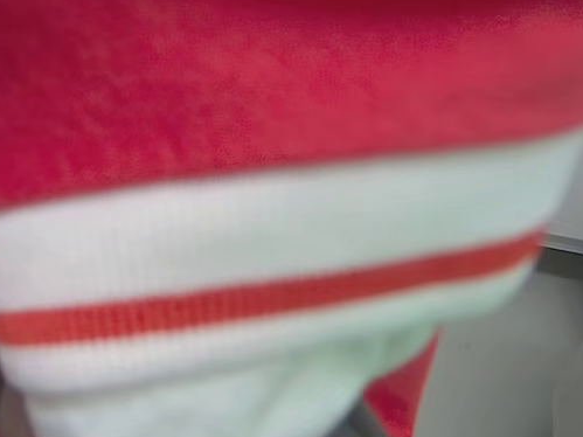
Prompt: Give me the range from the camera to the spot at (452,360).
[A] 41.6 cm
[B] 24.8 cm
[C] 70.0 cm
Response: C

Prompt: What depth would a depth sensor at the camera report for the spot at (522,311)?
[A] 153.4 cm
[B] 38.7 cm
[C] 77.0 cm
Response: C

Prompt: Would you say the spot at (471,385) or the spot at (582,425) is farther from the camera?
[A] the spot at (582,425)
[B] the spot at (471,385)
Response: B

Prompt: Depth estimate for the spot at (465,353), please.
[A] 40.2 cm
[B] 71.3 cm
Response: B

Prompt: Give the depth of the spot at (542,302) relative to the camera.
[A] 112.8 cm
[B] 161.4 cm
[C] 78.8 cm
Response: C

